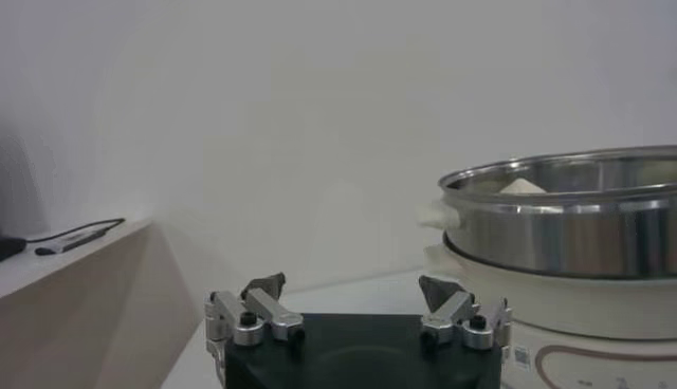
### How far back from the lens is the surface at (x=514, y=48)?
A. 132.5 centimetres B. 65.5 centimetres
B. 65.5 centimetres

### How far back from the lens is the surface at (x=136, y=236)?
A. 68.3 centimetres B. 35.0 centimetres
A. 68.3 centimetres

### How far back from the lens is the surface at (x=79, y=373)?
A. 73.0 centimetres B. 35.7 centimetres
A. 73.0 centimetres

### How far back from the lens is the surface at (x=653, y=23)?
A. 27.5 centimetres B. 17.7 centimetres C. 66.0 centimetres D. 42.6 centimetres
C. 66.0 centimetres

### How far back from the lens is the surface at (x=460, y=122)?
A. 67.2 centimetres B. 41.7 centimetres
A. 67.2 centimetres

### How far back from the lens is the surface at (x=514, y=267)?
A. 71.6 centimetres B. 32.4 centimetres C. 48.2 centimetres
B. 32.4 centimetres

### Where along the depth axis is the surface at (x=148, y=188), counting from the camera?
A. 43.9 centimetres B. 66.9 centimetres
B. 66.9 centimetres

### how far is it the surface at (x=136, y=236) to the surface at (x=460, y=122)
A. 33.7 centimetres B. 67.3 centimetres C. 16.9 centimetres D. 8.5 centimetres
B. 67.3 centimetres

